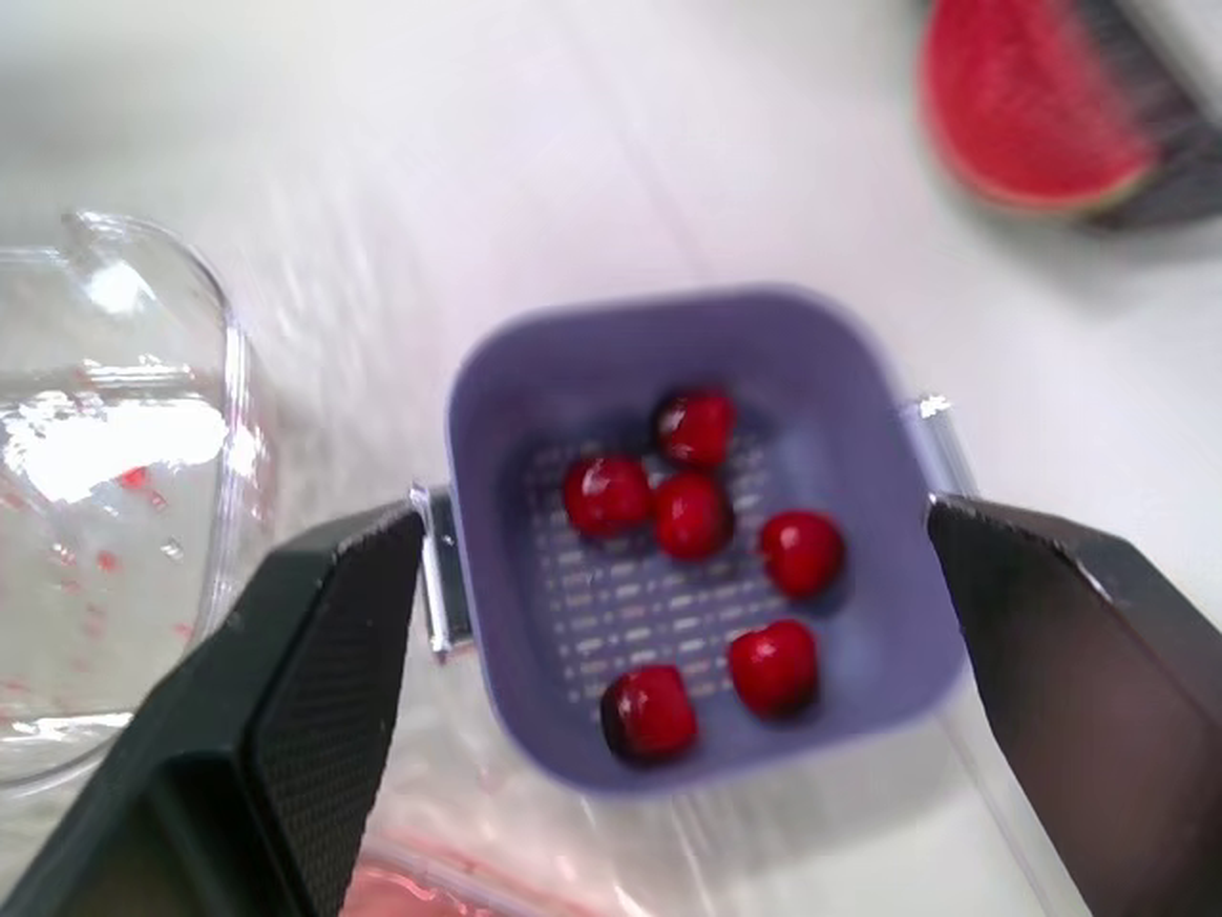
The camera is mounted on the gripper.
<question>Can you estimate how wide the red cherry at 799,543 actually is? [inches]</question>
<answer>1.1 inches or so.</answer>
